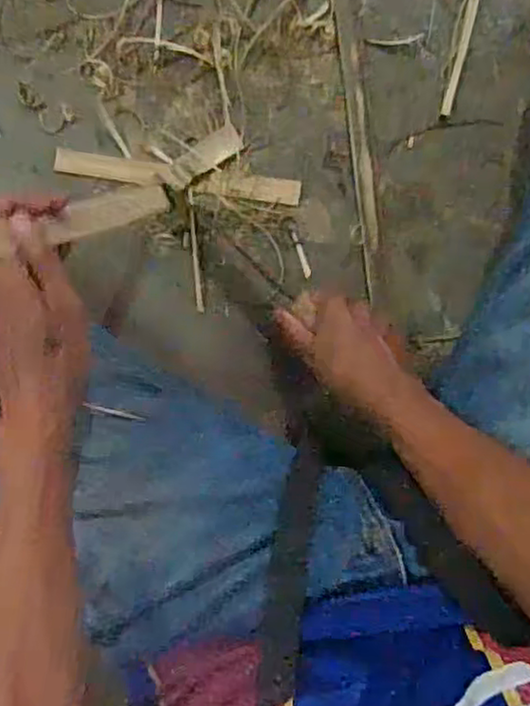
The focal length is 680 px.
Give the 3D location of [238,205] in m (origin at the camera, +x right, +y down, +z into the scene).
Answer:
(-0.025, -0.142, 0.656)

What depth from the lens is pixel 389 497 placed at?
1.437ft

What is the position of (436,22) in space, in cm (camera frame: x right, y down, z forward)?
(16.2, -31.1, 63.9)

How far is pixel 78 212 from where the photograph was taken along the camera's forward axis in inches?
25.81

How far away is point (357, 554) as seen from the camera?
41.3 centimetres

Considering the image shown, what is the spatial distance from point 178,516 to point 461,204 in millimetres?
400

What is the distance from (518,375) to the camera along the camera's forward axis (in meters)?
0.48

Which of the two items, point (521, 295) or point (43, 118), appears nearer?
point (521, 295)

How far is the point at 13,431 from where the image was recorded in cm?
41.6

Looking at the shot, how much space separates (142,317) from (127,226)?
8.8cm

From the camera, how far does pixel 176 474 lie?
0.48m

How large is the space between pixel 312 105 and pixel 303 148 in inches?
1.62

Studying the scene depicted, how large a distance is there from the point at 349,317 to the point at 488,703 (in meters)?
0.34

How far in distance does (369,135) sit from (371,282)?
14.0 centimetres

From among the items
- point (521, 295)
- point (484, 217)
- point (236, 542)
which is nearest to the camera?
point (236, 542)

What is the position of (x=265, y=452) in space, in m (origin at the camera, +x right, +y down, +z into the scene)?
(0.000, 0.070, 0.476)

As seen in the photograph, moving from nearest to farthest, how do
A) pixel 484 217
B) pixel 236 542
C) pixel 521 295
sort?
1. pixel 236 542
2. pixel 521 295
3. pixel 484 217

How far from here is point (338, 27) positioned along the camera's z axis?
64.6 cm

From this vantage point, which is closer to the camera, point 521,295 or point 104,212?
point 521,295

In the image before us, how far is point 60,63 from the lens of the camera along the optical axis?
0.67m

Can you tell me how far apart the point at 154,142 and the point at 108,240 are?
0.346 ft

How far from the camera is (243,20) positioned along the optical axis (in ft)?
2.12
